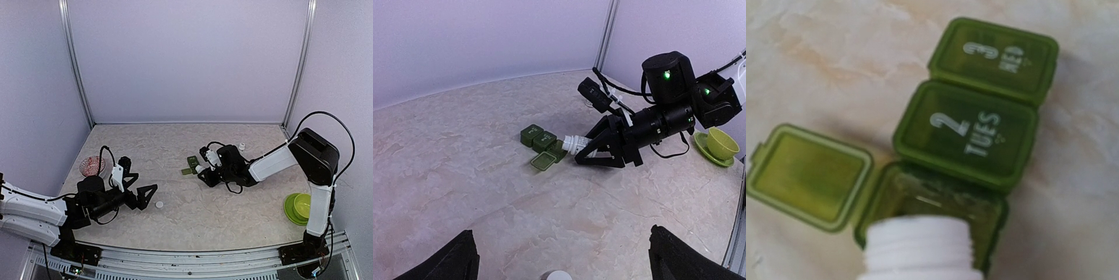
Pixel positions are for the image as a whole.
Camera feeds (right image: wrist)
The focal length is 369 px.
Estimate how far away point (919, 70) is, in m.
0.153
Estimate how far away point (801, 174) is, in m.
0.118
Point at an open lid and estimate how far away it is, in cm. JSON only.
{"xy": [807, 175], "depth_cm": 11.7}
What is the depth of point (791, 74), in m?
0.163
